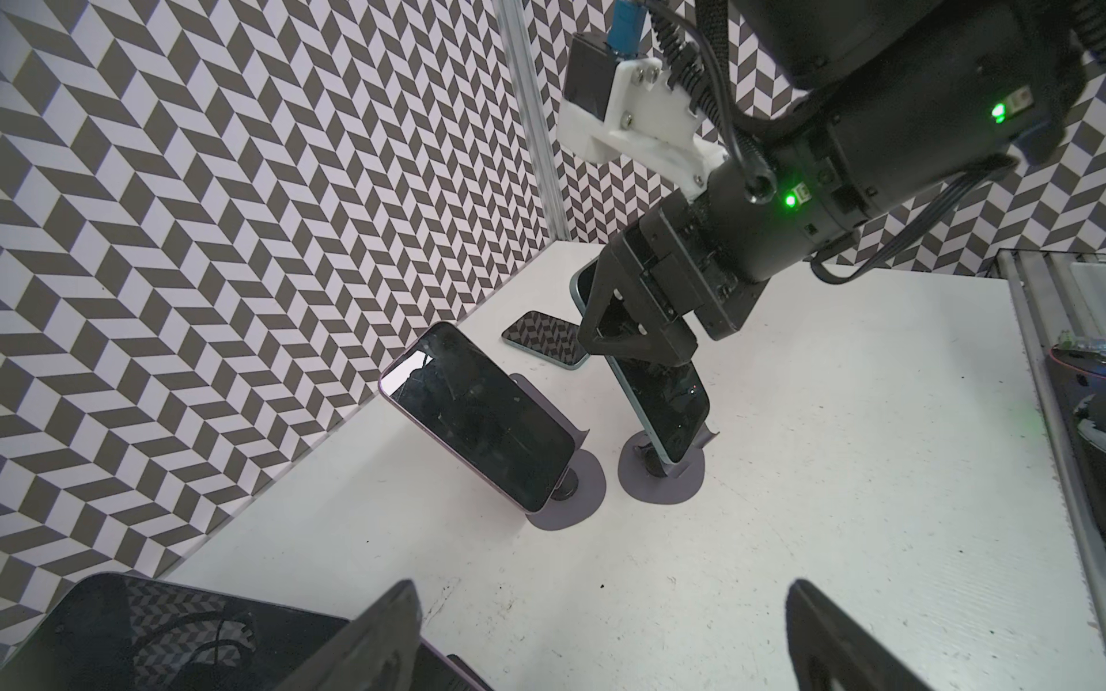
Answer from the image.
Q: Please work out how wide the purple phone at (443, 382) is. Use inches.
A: 2.8 inches.
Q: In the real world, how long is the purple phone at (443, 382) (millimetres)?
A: 152 millimetres.
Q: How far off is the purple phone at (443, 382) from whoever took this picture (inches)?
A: 11.4 inches.
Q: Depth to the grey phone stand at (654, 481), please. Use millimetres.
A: 367 millimetres.
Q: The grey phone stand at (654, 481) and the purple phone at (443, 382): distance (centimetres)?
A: 20.6 centimetres.
